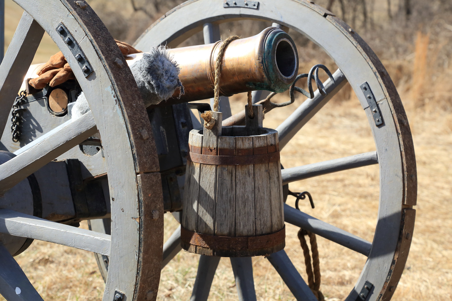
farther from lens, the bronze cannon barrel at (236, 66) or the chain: The chain.
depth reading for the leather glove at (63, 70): 203 cm.
